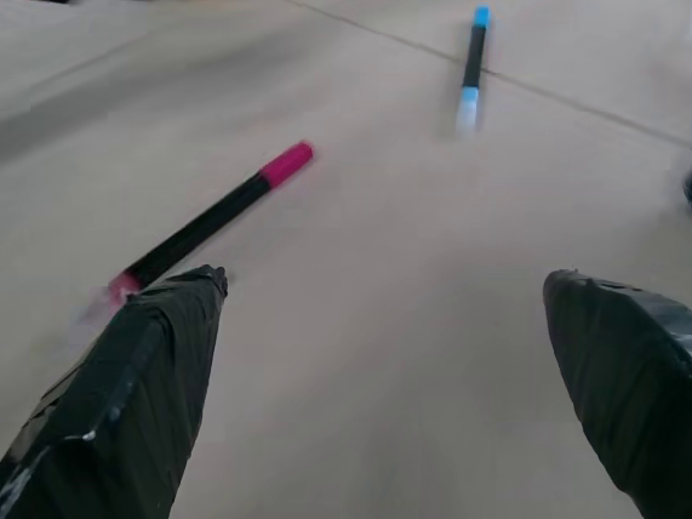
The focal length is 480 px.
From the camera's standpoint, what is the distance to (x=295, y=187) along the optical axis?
0.800ft

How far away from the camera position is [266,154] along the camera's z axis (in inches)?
10.29

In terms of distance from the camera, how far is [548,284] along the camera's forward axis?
0.102 meters

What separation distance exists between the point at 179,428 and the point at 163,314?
0.018 meters

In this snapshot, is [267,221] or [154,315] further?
[267,221]

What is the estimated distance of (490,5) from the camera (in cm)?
35.3

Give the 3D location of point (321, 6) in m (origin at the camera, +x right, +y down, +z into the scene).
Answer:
(-0.020, -0.212, 0.394)

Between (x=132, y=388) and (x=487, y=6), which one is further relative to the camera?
(x=487, y=6)

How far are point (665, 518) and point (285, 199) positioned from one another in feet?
0.654

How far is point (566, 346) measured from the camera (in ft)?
0.301

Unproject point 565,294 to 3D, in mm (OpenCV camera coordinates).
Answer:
(42, 7, 92)

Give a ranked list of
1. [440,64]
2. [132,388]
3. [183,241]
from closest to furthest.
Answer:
[132,388]
[183,241]
[440,64]

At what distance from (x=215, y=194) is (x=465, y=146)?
13.2 centimetres

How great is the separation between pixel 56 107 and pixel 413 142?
0.264m

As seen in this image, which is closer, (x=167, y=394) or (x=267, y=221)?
(x=167, y=394)

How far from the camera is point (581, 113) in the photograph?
0.258 meters

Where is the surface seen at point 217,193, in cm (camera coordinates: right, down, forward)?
(-6.5, -3.4, 24.2)

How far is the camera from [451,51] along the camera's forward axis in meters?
0.317

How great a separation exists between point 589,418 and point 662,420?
0.019 m

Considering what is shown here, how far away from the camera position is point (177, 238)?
212 mm

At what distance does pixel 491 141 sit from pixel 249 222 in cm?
13.1

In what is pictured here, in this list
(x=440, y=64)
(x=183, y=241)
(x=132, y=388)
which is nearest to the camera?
(x=132, y=388)

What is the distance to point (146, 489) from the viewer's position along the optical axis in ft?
0.204
